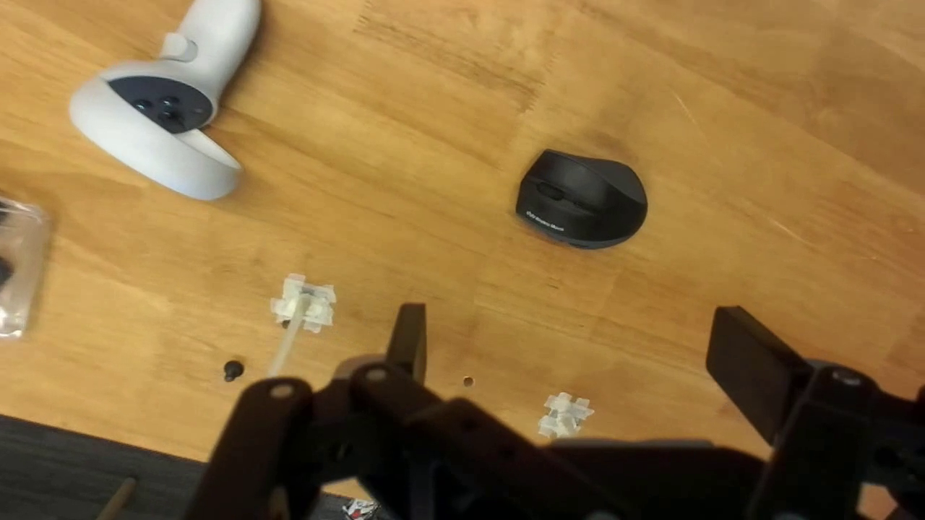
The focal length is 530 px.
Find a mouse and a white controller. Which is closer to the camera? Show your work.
Mouse: at (582, 203), depth ≈ 38.4 cm
White controller: at (162, 89), depth ≈ 31.8 cm
Comparison: 31.8 < 38.4
Answer: white controller
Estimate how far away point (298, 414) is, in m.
0.101
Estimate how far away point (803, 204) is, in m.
0.438
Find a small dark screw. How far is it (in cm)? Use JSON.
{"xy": [233, 367], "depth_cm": 42.9}
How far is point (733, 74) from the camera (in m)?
0.395
